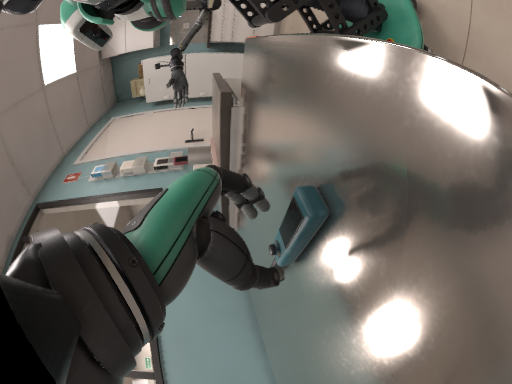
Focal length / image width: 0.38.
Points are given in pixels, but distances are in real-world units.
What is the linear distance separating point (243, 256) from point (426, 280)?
10.4 centimetres

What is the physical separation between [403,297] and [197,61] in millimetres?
2464

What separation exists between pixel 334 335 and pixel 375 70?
0.731ft

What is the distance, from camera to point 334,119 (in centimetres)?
13.3

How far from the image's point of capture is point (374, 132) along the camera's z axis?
0.320 feet

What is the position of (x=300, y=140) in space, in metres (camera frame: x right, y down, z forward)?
(0.046, -0.053, 0.191)

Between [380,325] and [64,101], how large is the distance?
2.34 m

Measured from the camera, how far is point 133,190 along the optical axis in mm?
957

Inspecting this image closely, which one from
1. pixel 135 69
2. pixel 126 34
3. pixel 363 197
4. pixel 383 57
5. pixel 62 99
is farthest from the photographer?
pixel 135 69

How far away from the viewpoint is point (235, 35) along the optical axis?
1712 mm

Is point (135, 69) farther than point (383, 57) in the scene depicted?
Yes

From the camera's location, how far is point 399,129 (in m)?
0.08

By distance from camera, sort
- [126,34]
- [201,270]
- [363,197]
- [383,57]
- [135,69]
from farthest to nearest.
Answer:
[135,69] > [126,34] > [201,270] > [363,197] > [383,57]

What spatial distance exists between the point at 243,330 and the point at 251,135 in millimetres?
601

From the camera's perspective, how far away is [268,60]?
0.790 feet

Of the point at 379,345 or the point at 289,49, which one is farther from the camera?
the point at 289,49

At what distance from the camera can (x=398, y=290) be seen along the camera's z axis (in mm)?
82

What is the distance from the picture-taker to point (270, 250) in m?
0.22

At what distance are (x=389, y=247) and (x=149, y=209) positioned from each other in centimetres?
13.6

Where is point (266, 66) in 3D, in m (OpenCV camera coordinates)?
(0.016, -0.192, 0.252)

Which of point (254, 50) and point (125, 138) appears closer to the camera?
point (254, 50)

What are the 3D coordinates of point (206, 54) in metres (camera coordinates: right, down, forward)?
(-0.570, -1.583, 1.782)

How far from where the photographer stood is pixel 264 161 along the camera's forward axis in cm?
31.6
